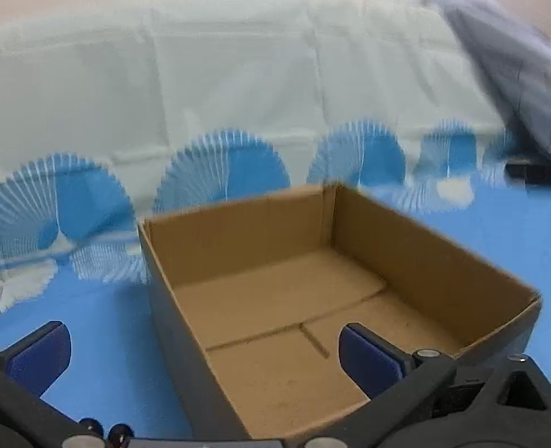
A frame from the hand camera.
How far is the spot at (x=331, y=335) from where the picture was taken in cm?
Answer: approx. 45.5 centimetres
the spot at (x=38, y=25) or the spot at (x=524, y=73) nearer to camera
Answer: the spot at (x=38, y=25)
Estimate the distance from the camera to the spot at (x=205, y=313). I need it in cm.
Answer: approx. 48.9 centimetres
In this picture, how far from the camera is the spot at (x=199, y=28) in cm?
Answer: approx. 67.4 centimetres
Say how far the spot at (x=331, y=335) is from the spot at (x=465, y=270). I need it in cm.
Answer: approx. 16.5 centimetres
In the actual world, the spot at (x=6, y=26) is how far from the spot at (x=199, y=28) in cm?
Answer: approx. 34.4 centimetres
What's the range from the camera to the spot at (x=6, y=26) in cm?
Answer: approx. 53.8 centimetres
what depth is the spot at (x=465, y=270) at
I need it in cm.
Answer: approx. 41.5 centimetres
